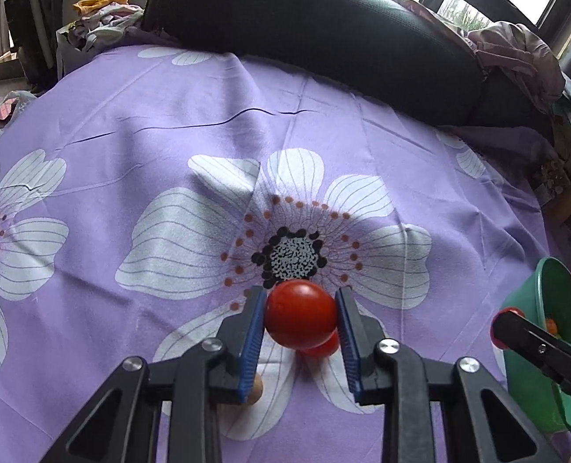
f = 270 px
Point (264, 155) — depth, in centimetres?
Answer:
22.6
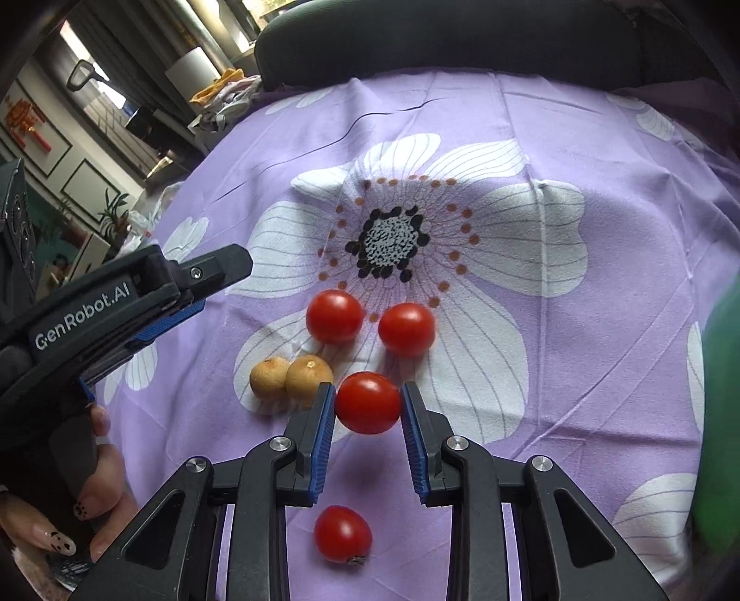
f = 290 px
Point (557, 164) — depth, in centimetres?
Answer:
15.7
